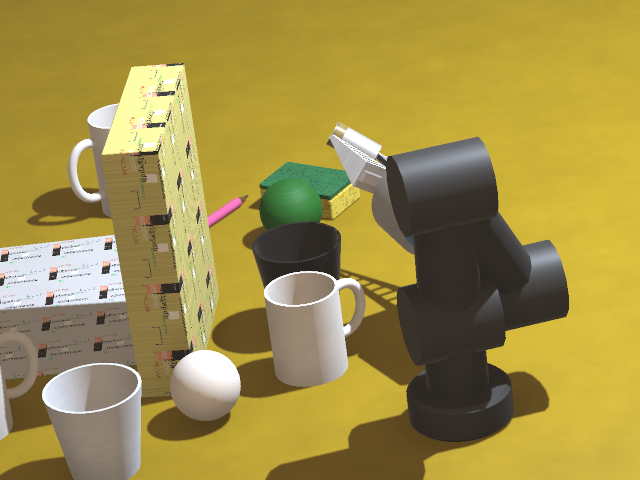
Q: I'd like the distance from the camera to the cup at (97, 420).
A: 251 centimetres
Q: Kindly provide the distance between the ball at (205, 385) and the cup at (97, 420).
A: 13 centimetres
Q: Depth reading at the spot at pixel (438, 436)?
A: 255 centimetres
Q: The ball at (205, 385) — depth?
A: 260 centimetres
